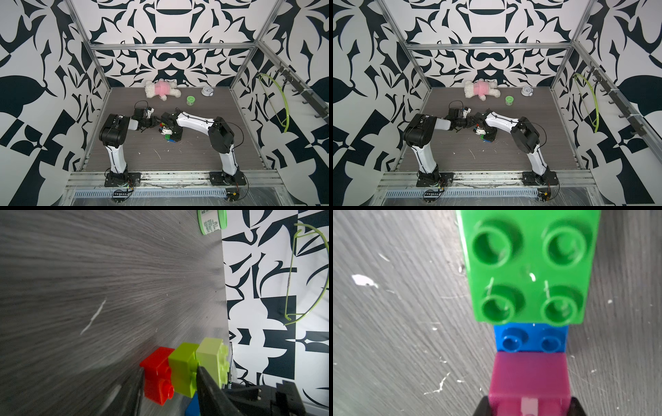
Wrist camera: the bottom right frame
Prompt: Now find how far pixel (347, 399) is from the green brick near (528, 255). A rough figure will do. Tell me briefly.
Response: The distance is about 18 cm.

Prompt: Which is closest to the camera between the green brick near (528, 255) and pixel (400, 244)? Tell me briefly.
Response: Looks like the green brick near (528, 255).

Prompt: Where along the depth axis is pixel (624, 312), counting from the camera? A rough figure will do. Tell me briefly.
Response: Approximately 10 cm.

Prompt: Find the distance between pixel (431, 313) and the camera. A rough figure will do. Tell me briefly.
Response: 12 cm or so.

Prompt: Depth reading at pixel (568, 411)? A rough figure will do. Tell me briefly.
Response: About 8 cm from the camera.

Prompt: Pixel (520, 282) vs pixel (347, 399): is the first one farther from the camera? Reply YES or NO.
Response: NO

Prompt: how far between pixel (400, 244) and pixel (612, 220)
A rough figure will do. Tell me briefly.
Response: About 9 cm, straight-line.

